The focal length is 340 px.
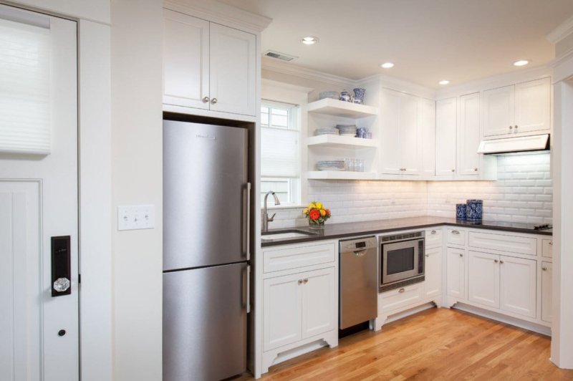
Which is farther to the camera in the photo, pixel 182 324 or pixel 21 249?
pixel 182 324

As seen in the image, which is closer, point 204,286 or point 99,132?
point 99,132

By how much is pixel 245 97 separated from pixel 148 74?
0.77m

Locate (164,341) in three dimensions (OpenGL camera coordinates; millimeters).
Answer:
(-763, -947, -2139)

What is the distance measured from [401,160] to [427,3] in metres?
2.01

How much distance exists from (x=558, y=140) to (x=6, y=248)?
3.64 metres

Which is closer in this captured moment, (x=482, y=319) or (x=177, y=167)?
(x=177, y=167)

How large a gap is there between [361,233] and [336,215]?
749 millimetres

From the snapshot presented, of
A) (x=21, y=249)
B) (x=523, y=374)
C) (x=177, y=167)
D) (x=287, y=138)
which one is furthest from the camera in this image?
(x=287, y=138)

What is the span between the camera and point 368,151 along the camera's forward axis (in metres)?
3.98

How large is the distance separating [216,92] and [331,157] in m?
1.85

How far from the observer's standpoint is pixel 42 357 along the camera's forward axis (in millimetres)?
1603

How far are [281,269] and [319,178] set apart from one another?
1.24 meters

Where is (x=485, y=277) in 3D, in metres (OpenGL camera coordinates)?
(2.13, -0.93, -3.65)

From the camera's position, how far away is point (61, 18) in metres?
1.61

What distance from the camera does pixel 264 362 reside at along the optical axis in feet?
8.45

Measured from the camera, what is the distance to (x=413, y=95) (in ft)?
13.9

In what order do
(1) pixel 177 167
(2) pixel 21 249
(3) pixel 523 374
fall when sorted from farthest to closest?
(3) pixel 523 374 > (1) pixel 177 167 > (2) pixel 21 249

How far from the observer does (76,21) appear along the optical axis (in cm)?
165

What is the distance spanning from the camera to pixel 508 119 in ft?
12.5

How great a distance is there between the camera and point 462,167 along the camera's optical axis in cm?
422

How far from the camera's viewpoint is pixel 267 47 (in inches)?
121

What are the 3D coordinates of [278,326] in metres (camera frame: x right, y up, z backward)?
(-0.06, -1.06, -2.65)
